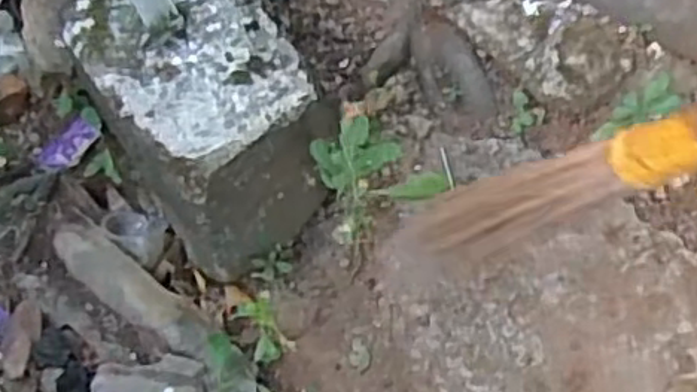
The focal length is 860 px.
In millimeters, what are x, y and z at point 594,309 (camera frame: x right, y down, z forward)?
(306, 141, 1070)

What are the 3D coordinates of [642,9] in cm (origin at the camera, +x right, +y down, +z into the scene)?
(39.3, -24.9, 114.6)

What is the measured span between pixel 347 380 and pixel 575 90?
487 mm

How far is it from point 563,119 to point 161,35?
551 mm

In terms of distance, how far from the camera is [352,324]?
1123 millimetres

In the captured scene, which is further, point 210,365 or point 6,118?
point 6,118

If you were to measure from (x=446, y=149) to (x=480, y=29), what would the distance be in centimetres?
17.2

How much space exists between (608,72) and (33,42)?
31.06 inches

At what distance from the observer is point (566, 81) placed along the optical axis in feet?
3.77

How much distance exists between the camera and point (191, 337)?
111.3 centimetres

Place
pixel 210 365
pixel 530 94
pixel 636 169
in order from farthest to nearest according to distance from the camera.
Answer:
pixel 530 94
pixel 210 365
pixel 636 169

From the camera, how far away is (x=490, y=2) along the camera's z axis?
1.17m

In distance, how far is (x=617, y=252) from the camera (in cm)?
108.9

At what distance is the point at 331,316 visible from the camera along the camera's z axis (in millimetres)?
1135

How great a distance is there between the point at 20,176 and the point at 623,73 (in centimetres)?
84.6

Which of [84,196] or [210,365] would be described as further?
[84,196]

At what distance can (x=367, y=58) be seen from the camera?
4.038 feet

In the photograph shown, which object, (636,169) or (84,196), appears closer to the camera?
(636,169)

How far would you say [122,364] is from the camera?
3.669 feet

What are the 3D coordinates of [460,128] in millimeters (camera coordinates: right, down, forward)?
(156, -93, 1198)

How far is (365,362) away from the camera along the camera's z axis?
1103 millimetres

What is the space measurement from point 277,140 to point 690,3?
58.3cm

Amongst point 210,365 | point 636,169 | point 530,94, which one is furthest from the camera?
point 530,94
